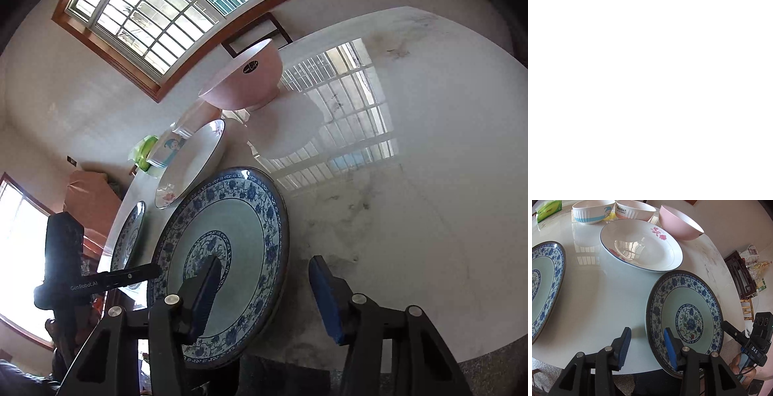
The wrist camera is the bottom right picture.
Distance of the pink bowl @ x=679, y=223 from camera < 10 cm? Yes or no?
no
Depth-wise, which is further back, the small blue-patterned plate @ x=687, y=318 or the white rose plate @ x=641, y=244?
the white rose plate
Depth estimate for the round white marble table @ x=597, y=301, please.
11.8 cm
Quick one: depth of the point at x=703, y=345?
15.8 cm
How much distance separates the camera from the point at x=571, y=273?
11.3 cm
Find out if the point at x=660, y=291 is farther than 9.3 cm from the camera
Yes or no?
yes
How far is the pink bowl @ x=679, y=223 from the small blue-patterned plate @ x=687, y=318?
21.9 cm
